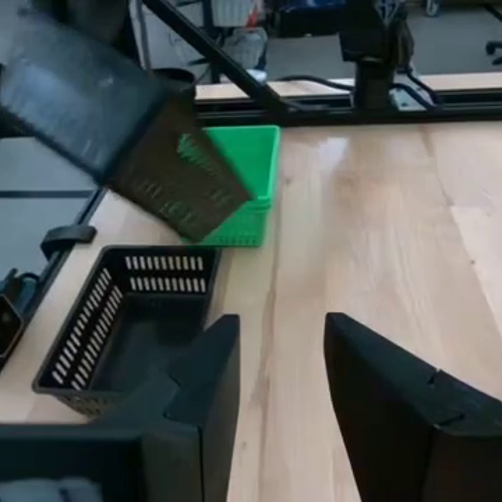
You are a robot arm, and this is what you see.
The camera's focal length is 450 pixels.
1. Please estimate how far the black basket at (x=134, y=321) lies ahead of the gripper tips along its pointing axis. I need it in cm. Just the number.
27.1
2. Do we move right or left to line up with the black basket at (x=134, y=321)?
left
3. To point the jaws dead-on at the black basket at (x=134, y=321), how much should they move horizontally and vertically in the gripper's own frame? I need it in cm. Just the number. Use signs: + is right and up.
(-10.5, -14.7)
